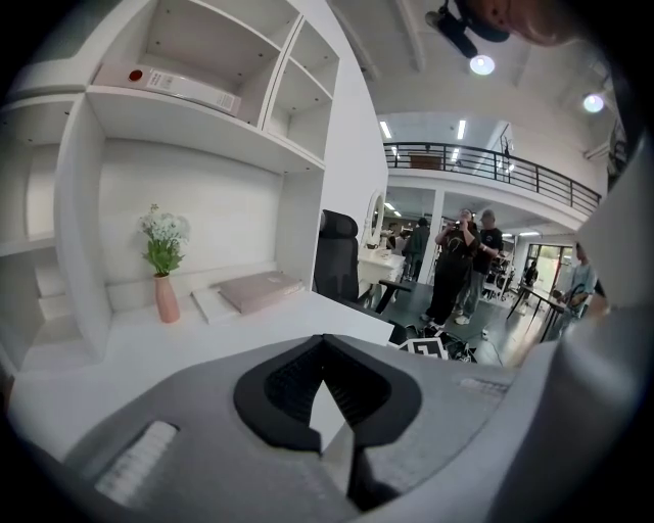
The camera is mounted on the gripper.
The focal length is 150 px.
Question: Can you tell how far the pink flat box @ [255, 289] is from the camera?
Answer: ~502 mm.

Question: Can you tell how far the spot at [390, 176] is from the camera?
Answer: ~3756 mm.

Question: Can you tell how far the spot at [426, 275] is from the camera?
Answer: ~3435 mm.

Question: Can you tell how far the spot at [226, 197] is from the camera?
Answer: ~501 mm.

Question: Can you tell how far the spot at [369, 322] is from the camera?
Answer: ~495 mm.

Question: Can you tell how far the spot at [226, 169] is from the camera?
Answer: ~465 mm.

